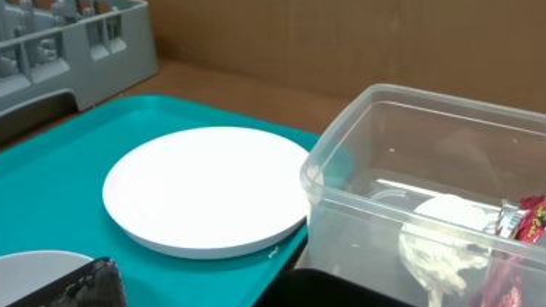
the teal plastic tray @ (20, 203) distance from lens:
39.0 centimeters.
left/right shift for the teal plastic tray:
27.4 centimeters left.
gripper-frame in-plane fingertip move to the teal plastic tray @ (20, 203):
27.4 centimeters left; 16.0 centimeters down.
